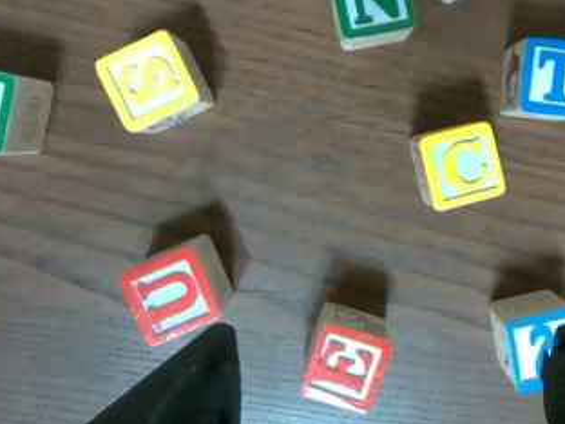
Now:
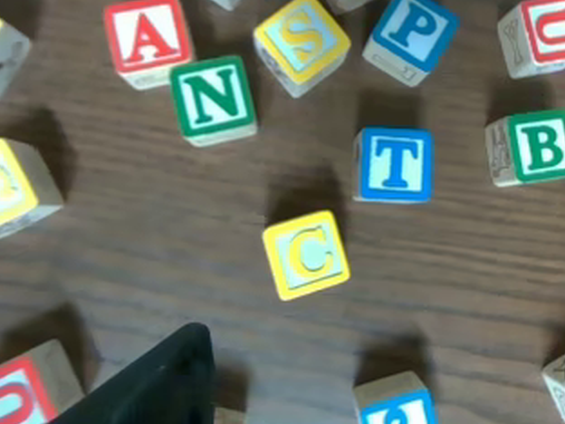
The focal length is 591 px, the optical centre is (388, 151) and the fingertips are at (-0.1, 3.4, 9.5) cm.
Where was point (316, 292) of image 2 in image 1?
[469, 204]
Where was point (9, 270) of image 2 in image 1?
[162, 165]
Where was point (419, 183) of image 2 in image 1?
out of view
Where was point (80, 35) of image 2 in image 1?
out of view
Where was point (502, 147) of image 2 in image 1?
out of view
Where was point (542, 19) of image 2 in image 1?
out of view
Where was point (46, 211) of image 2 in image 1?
[200, 107]
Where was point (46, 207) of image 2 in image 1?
[201, 104]
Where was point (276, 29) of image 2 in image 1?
out of view
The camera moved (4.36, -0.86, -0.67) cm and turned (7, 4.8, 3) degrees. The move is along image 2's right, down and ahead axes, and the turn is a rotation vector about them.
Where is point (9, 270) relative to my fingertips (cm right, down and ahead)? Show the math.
Match in image 1: (162, 165)
Lens distortion: small
With the camera's turn undone = (162, 165) rotated by (-7, -4.8, -3) degrees = (103, 254)
Parallax in x = 103 - 9 = 94 px
Pixels from centre = 103 - 388 = -285 px
Depth = (focal length * move right - pixels from centre * move ahead) / parallax = (591 * 4.36 - (-285) * (-0.67)) / 94 = (2576.76 - 190.95) / 94 = 2385.81 / 94 = 25.4 cm
Right of the camera ~ -16.5 cm
Down from the camera ~ 5.2 cm
Offset = (right, down, depth) - fingertips = (-16.5, 5.2, 25.4) - (-0.1, 3.4, 9.5) = (-16.4, 1.8, 15.9) cm
Between the fingers? no
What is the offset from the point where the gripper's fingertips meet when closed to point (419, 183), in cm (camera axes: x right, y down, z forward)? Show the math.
Match in image 1: out of view, so can't triangulate
Depth by eye ~ 24.8 cm
Right of the camera = (x - centre x) * depth / focal length = (419 - 388) * 24.8 / 591 = 1.3 cm
Down from the camera = (y - centre y) * depth / focal length = (183 - 151) * 24.8 / 591 = 1.3 cm
Offset = (right, down, depth) - fingertips = (1.3, 1.3, 24.8) - (-0.1, 3.4, 9.5) = (1.4, -2.1, 15.3) cm
Between the fingers? no
